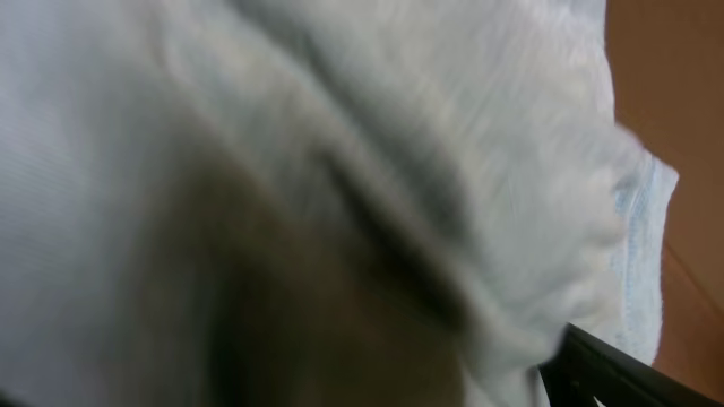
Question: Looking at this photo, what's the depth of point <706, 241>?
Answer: 46.2cm

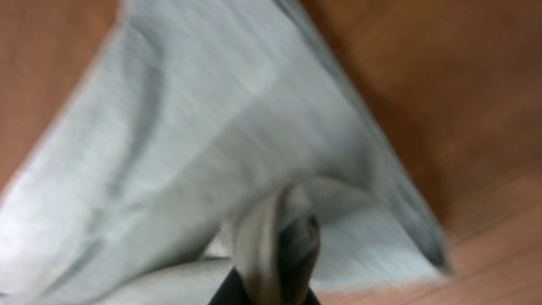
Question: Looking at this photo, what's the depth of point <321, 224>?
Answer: 14.9cm

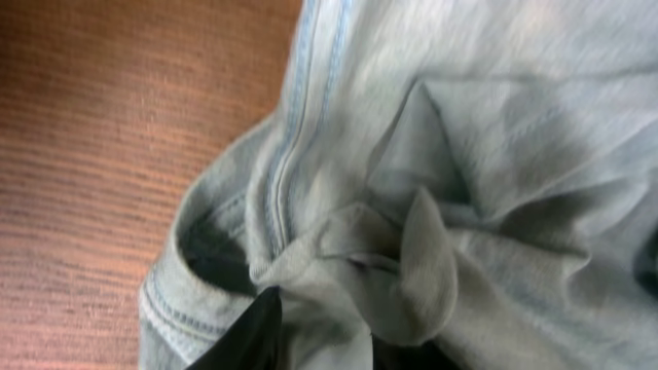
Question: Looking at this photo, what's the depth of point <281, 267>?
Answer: 8.8cm

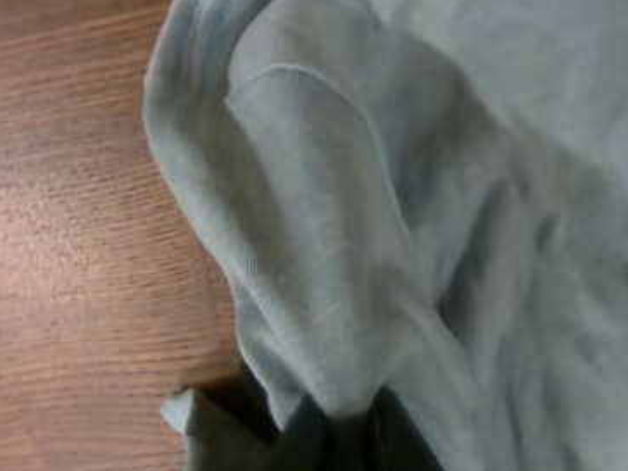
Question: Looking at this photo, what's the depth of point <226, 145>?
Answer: 17.2cm

